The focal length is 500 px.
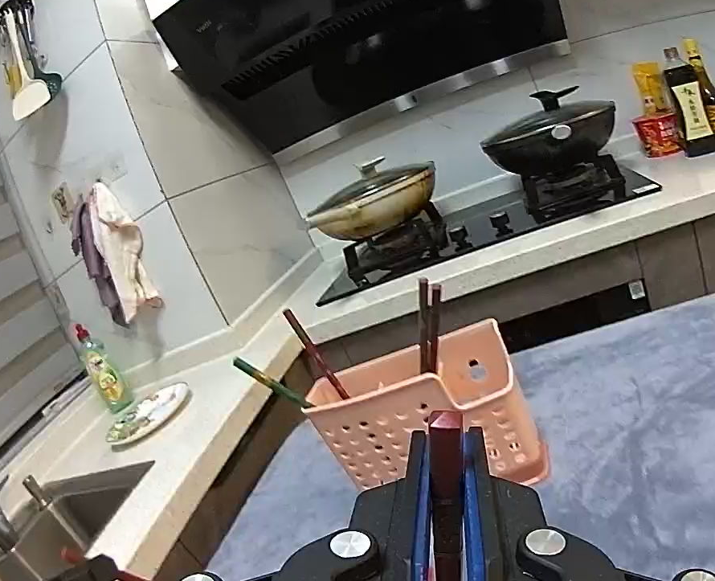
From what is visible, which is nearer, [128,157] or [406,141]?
[128,157]

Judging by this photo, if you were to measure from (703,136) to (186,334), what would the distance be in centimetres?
125.4

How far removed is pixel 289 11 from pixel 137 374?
0.913 meters

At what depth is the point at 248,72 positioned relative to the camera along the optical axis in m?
1.115

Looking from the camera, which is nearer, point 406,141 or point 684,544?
point 684,544

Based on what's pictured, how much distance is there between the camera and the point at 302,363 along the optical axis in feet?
3.253

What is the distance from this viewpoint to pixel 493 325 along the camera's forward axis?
40.8cm

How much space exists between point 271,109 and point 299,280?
474mm

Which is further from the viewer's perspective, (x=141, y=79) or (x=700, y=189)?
(x=141, y=79)

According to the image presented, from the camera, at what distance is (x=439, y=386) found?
383 mm

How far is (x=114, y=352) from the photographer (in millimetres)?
1156

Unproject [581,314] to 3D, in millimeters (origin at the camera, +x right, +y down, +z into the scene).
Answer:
(404, 41, 840)

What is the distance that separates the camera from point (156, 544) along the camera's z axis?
0.507 metres

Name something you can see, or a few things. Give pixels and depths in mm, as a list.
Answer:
- dark red chopstick (446, 508): 98 mm

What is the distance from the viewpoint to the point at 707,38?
102.0 centimetres

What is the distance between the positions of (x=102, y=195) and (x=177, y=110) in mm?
267

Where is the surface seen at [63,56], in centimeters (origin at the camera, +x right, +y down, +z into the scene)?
(-69.8, -53.3, 90.6)

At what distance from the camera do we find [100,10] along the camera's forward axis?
0.866m
